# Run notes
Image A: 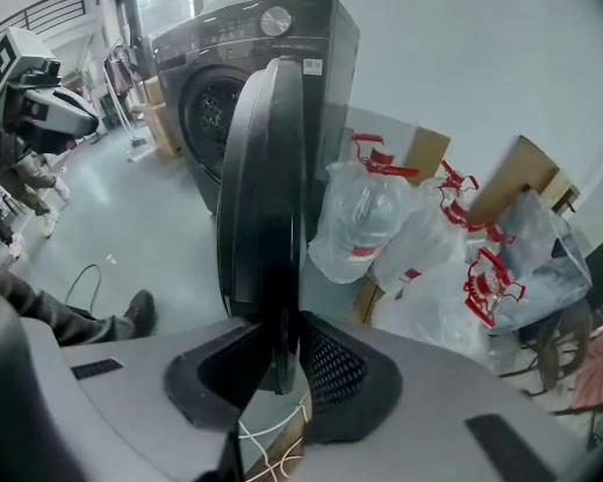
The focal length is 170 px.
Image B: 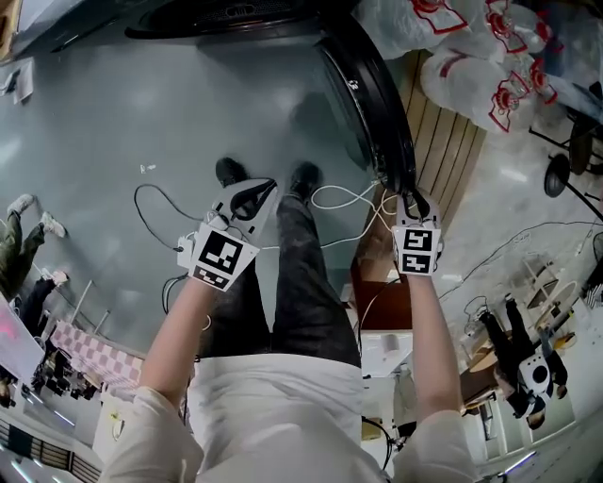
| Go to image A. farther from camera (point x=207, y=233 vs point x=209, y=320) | point x=207, y=233 |
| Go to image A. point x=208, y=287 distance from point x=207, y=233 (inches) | 12.0 |
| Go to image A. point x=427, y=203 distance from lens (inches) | 20.8 |
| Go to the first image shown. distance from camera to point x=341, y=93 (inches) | 17.1 |
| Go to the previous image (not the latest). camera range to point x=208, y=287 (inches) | 27.9 |
